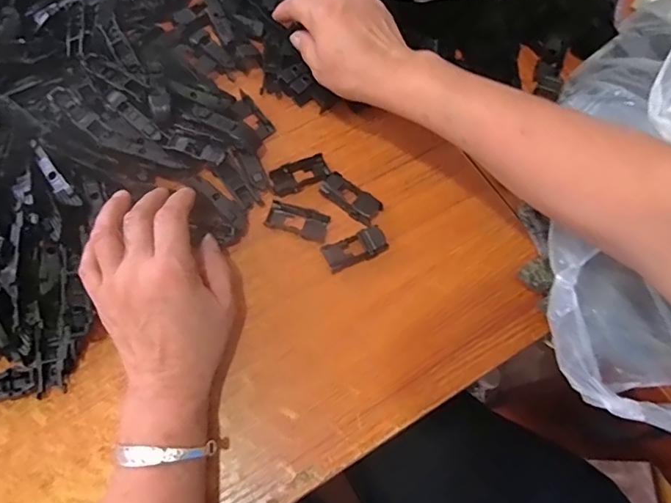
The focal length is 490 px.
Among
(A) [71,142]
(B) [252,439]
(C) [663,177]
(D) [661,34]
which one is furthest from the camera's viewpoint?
(D) [661,34]

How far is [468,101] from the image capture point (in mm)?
341

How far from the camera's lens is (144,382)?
0.330 meters

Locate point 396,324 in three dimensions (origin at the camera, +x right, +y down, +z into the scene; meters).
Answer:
(0.049, 0.058, 0.404)

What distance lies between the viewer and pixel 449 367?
395 mm

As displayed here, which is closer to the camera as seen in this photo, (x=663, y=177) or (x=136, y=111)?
(x=663, y=177)

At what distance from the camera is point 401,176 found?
1.479ft

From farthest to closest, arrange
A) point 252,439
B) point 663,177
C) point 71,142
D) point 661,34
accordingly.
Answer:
point 661,34
point 71,142
point 252,439
point 663,177

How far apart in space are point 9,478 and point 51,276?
0.139 meters

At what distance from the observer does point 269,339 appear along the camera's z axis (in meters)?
0.388

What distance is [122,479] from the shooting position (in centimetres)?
30.4

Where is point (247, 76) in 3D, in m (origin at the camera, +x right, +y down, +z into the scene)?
(-0.088, -0.175, 0.479)

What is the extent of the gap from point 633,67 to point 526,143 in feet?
0.677

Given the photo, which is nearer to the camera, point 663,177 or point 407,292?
point 663,177

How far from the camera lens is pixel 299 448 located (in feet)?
1.196

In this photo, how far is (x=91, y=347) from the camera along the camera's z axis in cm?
37.6

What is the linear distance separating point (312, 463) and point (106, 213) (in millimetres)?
229

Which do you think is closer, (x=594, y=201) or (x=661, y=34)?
(x=594, y=201)

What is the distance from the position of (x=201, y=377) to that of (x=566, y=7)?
486 mm

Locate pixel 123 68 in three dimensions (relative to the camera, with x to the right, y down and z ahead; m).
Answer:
(-0.193, -0.167, 0.433)

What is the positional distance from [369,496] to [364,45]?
43.0cm

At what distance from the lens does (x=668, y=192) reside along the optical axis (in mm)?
290

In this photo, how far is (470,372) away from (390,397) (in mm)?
66
